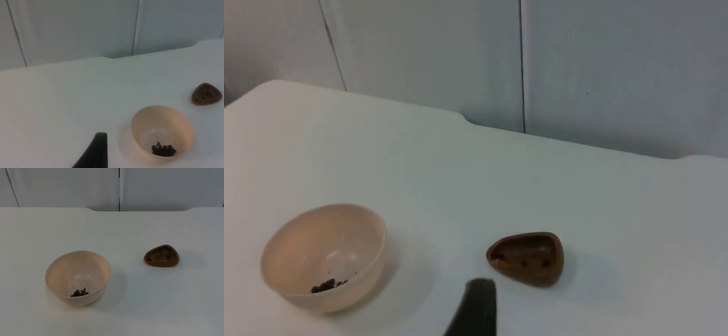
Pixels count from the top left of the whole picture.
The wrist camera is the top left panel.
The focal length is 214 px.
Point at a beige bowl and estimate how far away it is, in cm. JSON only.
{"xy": [150, 122], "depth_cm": 55.3}
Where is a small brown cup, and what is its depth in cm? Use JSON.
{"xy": [206, 93], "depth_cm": 64.5}
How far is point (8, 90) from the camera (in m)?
0.67
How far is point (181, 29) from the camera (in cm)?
84.2
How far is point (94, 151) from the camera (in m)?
0.09
